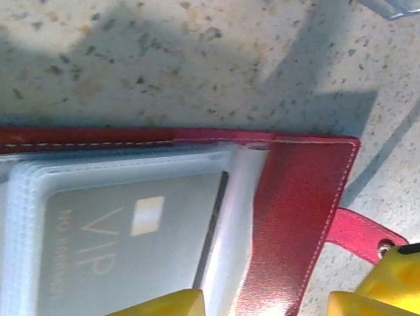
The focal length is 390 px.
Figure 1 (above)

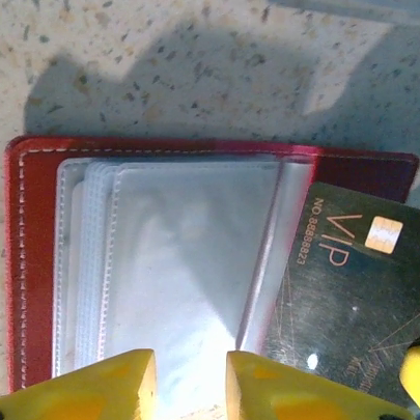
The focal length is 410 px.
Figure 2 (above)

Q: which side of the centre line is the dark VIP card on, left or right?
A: right
